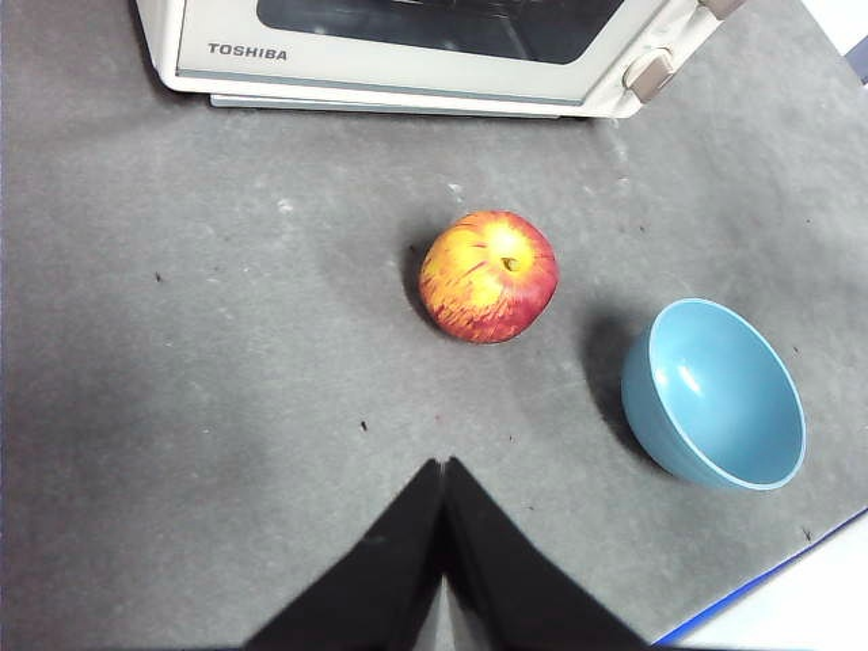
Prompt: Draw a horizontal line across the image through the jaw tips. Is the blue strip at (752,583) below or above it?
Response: below

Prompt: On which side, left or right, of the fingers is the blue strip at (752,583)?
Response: right

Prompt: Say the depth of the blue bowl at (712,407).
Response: 0.427 metres

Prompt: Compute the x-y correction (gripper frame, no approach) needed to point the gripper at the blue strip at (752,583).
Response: 0.192 metres to the right, then 0.217 metres down

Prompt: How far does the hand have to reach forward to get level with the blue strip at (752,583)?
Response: 0.203 metres

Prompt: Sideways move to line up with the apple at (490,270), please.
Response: 0.023 metres to the right

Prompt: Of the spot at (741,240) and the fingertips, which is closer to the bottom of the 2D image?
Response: the fingertips

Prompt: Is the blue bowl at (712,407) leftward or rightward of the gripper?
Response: right

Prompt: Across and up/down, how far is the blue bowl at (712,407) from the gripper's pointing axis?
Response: 0.184 metres to the right, then 0.131 metres down

